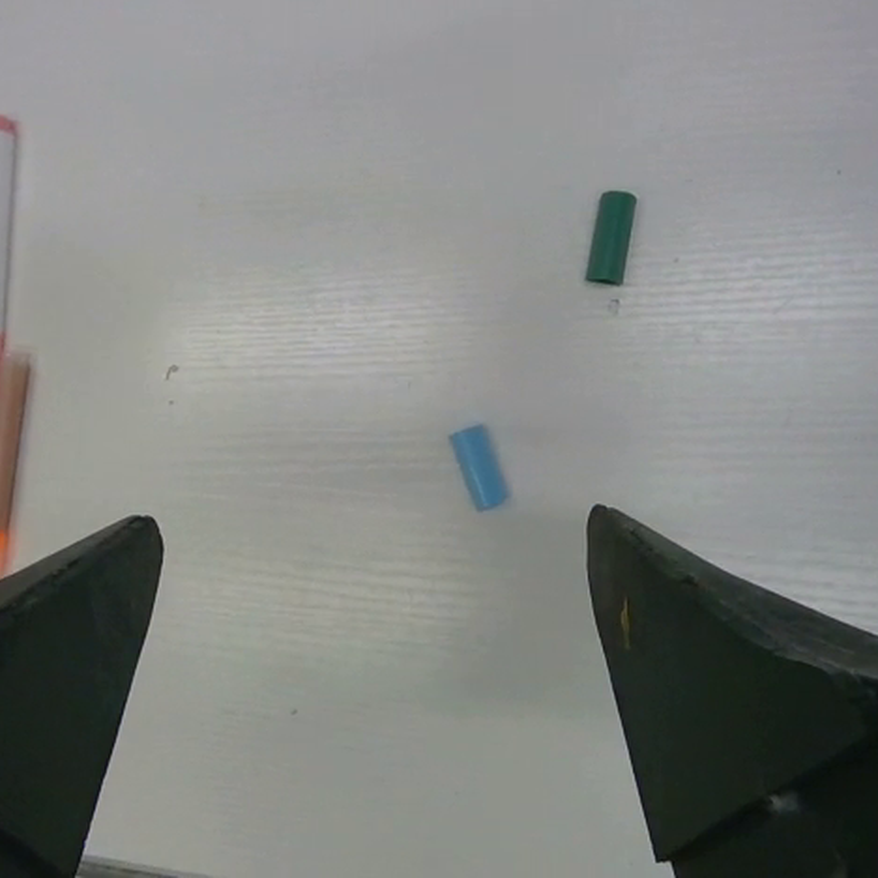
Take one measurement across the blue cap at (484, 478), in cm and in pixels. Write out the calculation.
Actual size ≈ 3.1 cm
Edge pixels: (466, 427), (495, 508)
Size in the image = √((495 - 466)² + (508 - 427)²) = 86 px
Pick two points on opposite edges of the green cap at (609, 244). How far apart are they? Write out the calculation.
Actual size ≈ 3.2 cm
Edge pixels: (603, 283), (619, 191)
Size in the image = √((619 - 603)² + (283 - 191)²) = 93 px
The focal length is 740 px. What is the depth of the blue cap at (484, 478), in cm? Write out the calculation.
Distance from the camera = focal length × actual size / size in the image = 740 × 3.1 / 86 = 26.7 cm
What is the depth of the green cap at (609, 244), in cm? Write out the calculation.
Distance from the camera = focal length × actual size / size in the image = 740 × 3.2 / 93 = 25.5 cm
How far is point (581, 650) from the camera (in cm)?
27.2
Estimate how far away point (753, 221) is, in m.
0.248
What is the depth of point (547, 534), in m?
0.272
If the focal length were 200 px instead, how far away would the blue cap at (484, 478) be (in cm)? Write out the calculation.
Distance from the camera = focal length × actual size / size in the image = 200 × 3.1 / 86 = 7.2 cm
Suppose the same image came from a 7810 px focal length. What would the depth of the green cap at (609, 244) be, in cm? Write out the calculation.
Distance from the camera = focal length × actual size / size in the image = 7810 × 3.2 / 93 = 268.7 cm
